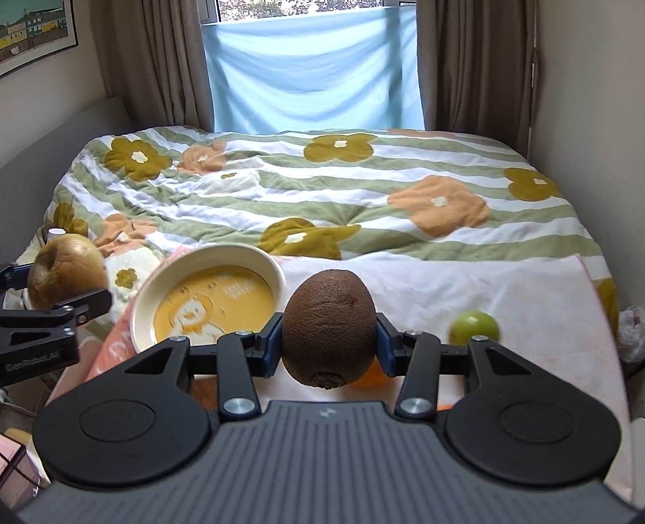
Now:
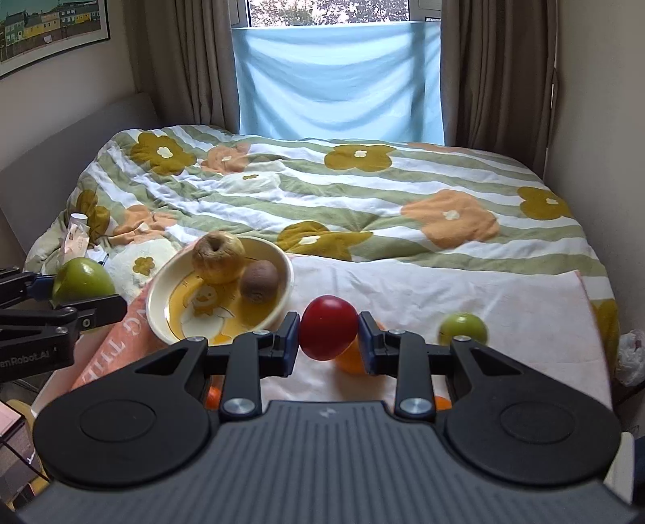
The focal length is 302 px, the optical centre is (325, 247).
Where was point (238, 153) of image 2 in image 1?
[215, 151]
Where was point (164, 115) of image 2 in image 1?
[137, 118]
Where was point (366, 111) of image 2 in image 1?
[343, 100]
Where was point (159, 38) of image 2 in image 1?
[128, 40]
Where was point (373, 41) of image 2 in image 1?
[346, 28]
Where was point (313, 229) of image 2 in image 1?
[298, 226]
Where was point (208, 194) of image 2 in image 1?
[187, 196]
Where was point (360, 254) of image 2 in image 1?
[350, 248]
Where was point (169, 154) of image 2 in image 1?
[144, 158]
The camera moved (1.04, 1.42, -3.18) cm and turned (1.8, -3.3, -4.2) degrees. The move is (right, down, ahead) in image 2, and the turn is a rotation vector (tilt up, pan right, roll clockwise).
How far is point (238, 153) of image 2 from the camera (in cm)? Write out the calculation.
Match in image 1: (215, 151)
Lens distortion: too large to triangulate
Estimated depth ≈ 125.4 cm
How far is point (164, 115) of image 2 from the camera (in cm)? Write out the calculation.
Match in image 1: (137, 118)
Lens distortion: too large to triangulate
Estimated depth ≈ 146.1 cm
